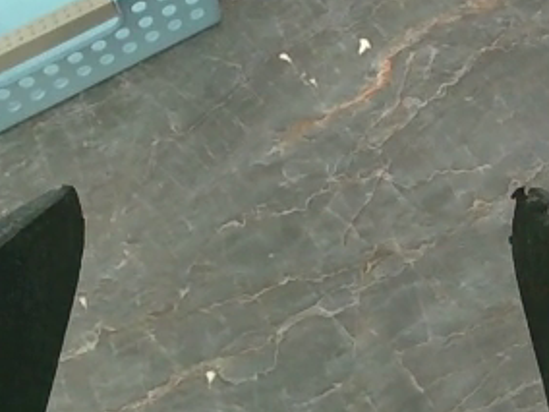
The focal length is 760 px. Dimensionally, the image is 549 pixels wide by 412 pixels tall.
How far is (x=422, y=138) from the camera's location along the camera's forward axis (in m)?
0.419

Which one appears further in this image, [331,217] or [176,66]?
[176,66]

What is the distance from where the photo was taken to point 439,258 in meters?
0.393

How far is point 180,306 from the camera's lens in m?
0.401

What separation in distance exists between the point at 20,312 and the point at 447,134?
33.2cm

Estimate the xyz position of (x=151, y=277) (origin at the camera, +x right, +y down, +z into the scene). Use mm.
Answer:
(-64, 37, 408)

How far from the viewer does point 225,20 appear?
463 mm

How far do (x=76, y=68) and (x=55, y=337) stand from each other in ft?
1.024

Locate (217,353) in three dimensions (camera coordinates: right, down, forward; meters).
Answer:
(-0.028, 0.072, 0.390)

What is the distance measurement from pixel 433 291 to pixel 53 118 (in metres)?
0.241

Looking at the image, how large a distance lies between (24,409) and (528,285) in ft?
0.290

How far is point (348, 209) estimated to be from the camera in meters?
0.409

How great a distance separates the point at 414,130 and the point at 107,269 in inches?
7.25

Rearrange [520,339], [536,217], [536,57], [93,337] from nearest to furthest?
[536,217], [520,339], [93,337], [536,57]

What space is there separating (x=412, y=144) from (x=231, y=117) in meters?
0.106

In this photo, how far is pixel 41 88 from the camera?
1.389 feet

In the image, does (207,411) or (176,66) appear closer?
(207,411)

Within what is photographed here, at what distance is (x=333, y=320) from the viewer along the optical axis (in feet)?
1.276

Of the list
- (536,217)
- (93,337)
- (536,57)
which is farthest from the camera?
(536,57)

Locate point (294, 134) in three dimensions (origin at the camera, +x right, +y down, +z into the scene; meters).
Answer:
(0.012, -0.041, 0.429)

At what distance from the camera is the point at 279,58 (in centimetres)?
44.7

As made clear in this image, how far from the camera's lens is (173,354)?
15.44 inches

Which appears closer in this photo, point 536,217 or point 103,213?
point 536,217
